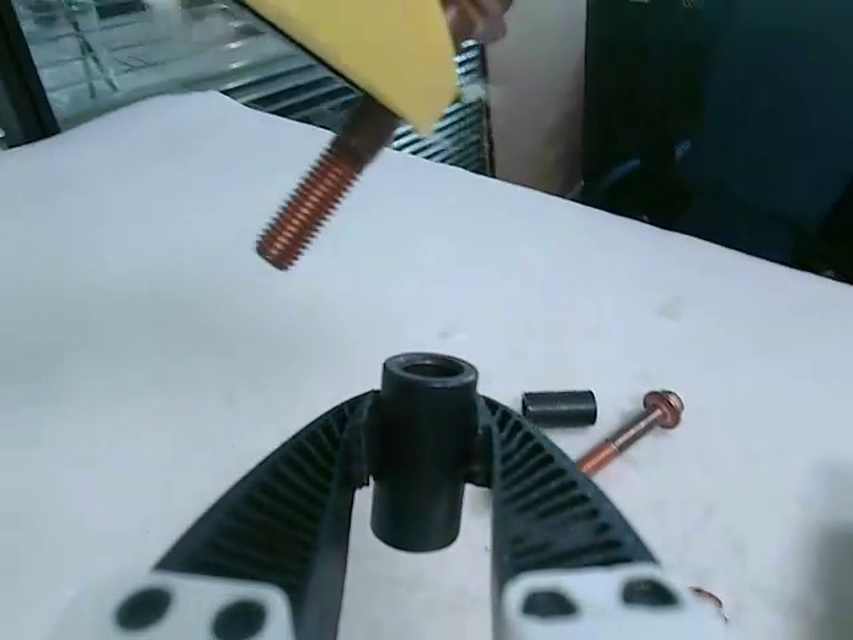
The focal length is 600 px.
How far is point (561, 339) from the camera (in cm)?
37.1
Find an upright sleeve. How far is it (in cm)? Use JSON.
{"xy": [423, 454], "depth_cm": 12.1}
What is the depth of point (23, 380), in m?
0.34
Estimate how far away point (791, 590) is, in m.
0.24
